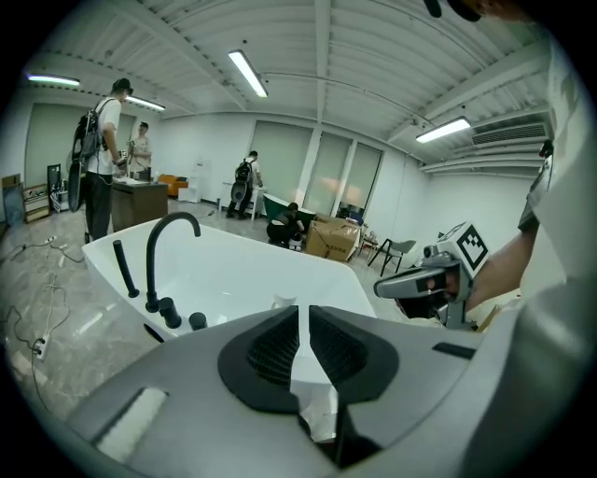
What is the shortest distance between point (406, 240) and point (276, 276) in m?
3.965

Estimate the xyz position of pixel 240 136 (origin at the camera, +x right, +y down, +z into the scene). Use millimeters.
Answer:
(-1637, -2732, 3130)

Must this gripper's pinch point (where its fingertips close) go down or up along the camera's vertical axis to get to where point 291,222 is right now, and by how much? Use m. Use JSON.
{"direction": "up", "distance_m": 0.302}

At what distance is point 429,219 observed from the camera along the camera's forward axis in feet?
9.430

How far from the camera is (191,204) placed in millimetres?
3105

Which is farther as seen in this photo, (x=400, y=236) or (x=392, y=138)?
(x=400, y=236)

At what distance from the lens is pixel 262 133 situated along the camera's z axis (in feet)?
10.480

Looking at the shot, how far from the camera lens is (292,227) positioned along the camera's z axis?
221.5 cm

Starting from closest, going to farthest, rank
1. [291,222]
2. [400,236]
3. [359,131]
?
1. [291,222]
2. [359,131]
3. [400,236]

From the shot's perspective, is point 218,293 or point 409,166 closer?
point 218,293

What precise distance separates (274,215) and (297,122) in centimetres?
247.9

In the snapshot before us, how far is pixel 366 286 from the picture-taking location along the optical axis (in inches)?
73.90

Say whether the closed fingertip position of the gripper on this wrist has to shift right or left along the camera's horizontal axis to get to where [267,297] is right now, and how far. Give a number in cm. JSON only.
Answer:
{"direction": "left", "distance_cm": 25.6}

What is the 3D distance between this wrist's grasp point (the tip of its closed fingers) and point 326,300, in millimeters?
918

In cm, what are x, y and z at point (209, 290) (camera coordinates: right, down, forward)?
(-69.5, 39.7, 92.2)

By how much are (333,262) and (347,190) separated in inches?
122.11

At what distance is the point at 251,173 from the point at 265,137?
1.373m

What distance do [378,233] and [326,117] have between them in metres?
3.253

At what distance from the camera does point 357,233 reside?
2187 millimetres

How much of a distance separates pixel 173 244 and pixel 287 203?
8.576ft

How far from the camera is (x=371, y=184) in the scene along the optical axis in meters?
3.396

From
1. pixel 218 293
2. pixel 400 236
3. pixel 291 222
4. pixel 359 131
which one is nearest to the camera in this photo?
pixel 218 293

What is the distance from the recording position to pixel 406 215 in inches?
128.70

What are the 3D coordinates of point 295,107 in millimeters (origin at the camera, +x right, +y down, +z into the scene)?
(-146, -3177, 2698)

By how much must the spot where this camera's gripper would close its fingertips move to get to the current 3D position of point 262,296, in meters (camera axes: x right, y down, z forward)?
(-0.290, 0.371, 0.857)

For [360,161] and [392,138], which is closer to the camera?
[392,138]

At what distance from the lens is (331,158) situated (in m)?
3.302
